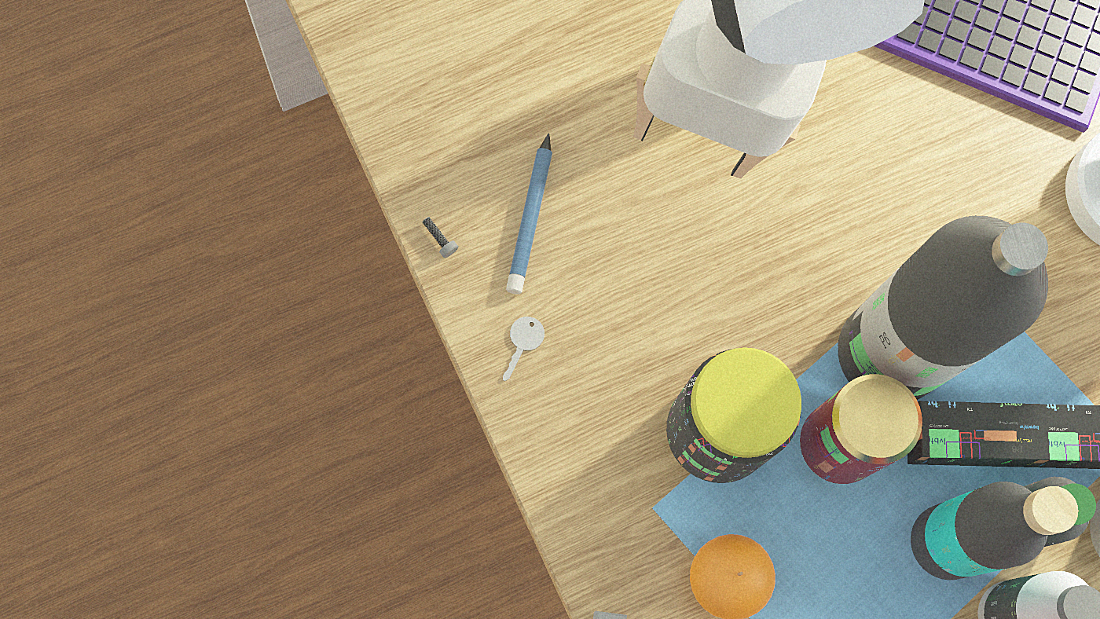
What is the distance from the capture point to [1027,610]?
110.4 centimetres

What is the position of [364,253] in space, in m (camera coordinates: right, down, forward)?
(-0.251, -0.076, 2.082)

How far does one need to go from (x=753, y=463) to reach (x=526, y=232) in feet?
0.910

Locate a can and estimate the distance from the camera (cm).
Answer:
(861, 429), 111.1 cm

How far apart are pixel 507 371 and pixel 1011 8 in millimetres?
532

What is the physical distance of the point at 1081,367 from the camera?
1.259 m

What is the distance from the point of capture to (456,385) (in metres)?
2.045

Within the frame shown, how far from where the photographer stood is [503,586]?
198.6 centimetres

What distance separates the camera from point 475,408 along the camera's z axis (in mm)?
1228

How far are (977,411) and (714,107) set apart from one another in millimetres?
477

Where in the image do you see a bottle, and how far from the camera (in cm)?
[990, 529], 105.8 cm

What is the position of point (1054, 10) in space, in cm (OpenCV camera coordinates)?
(43.0, -25.5, 131.5)

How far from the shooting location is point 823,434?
1148mm

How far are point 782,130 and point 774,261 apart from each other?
436mm

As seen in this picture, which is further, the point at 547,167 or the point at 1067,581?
the point at 547,167

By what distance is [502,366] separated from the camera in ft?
4.053

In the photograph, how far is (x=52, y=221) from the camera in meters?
2.071

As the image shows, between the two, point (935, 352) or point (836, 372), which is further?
point (836, 372)
